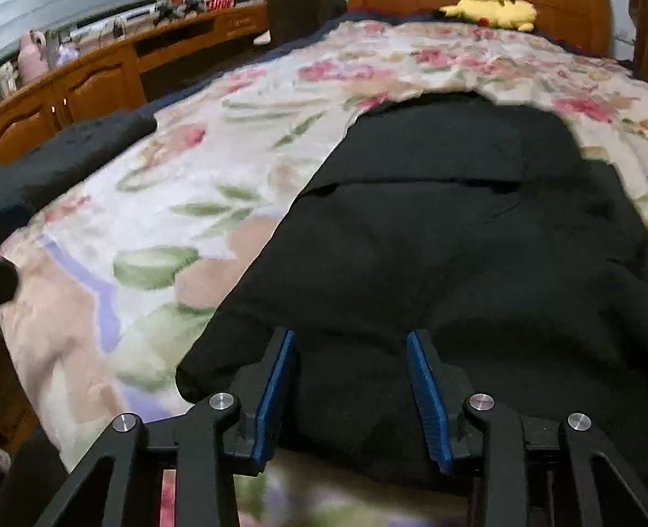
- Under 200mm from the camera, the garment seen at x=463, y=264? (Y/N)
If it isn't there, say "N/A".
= Y.
